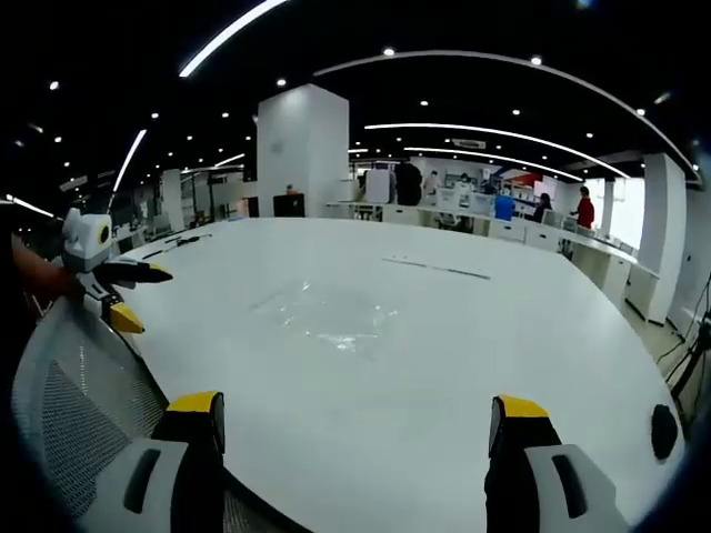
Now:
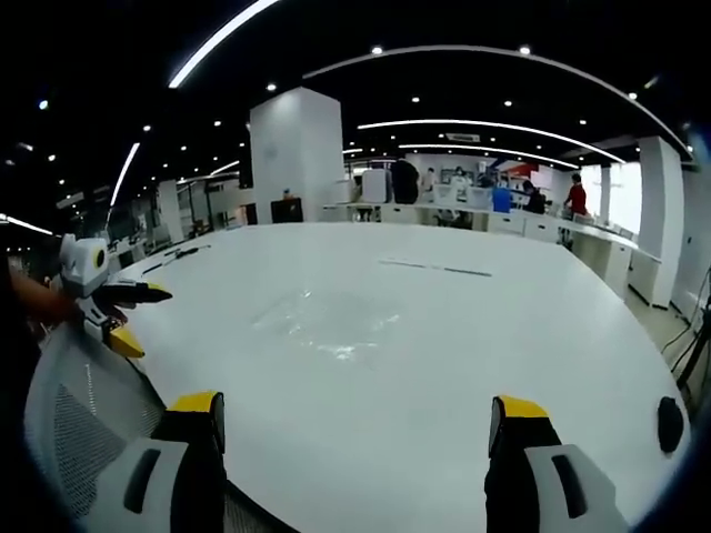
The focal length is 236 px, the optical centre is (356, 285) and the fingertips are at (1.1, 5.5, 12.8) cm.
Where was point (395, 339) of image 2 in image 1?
[395, 335]
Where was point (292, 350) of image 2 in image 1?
[292, 340]
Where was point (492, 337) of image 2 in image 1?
[492, 337]
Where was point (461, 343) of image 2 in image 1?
[461, 341]
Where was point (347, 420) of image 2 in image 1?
[346, 411]
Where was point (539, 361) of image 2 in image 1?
[537, 363]
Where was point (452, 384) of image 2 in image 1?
[452, 380]
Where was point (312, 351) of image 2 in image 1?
[312, 342]
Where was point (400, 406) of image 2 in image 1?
[400, 399]
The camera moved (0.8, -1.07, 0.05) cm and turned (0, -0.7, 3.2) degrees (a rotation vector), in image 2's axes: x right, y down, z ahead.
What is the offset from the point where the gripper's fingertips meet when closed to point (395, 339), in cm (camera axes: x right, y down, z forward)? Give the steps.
Match in image 1: (395, 335)
Lens distortion: small
Corrected for the turn = (395, 335) rotated by (0, 0.7, -3.2) degrees = (401, 333)
Disparity in x = 401 - 395 = 6 px, too small to triangulate
Depth: about 32.5 cm
Right of the camera: about 5.6 cm
Down from the camera: about 7.7 cm
Offset = (right, down, depth) - fingertips = (5.6, 7.7, 32.5) - (1.1, 5.5, 12.8) = (4.5, 2.2, 19.7) cm
Between the fingers? no
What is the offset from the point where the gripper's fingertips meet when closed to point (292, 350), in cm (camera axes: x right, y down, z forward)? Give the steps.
Match in image 1: (292, 340)
Lens distortion: small
Corrected for the turn = (292, 340) rotated by (0, 0.7, -3.2) degrees = (298, 343)
Disparity in y = 343 - 350 = -7 px, too small to triangulate
Depth: about 31.4 cm
Right of the camera: about -8.9 cm
Down from the camera: about 9.1 cm
Offset = (right, down, depth) - fingertips = (-8.9, 9.1, 31.4) - (1.1, 5.5, 12.8) = (-10.0, 3.6, 18.6) cm
Between the fingers? no
